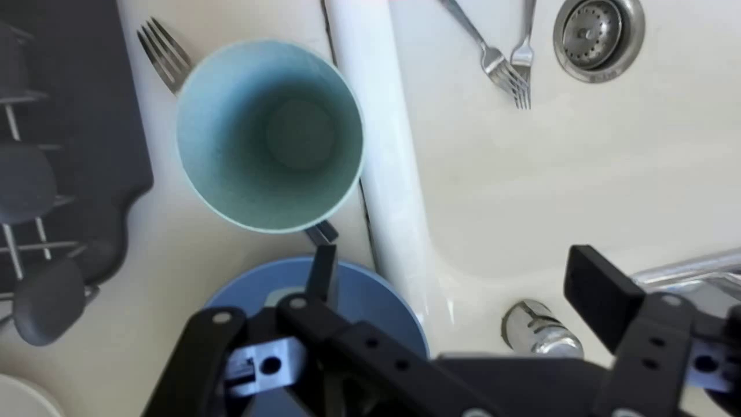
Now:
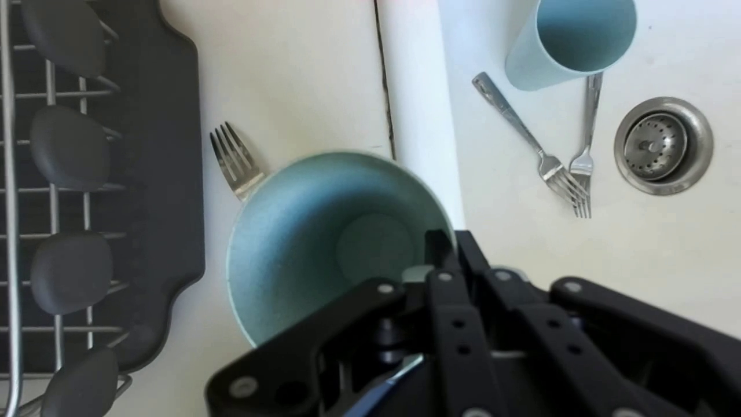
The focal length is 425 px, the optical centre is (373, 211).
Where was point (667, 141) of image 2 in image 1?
[603, 28]
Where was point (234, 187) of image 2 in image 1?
[173, 89]
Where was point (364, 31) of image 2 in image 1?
out of view
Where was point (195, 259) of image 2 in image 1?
[140, 168]
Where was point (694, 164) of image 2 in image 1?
[627, 49]
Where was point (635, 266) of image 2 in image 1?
[569, 151]
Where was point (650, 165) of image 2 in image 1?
[588, 54]
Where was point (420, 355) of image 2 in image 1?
moved
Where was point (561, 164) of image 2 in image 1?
[503, 56]
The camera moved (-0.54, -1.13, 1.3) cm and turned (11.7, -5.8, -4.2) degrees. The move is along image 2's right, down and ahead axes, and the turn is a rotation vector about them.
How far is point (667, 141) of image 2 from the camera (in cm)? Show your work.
Same point in image 1: (603, 28)
Lens distortion: small
With the camera's turn undone = (603, 28) rotated by (-11.7, 5.8, 4.2) degrees = (655, 134)
Disparity in x = 655 - 667 = -12 px
Pixels from centre = 655 - 373 = 282 px
Depth = (focal length * move right - pixels from centre * move ahead) / disparity = (425 * (-0.54) - 282 * 1.3) / (-12) = (-229.5 - 366.6) / (-12) = -596.1 / (-12) = 49.7 cm
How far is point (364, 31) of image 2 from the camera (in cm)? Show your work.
Same point in image 1: out of view, so can't triangulate
Depth ~ 31.6 cm
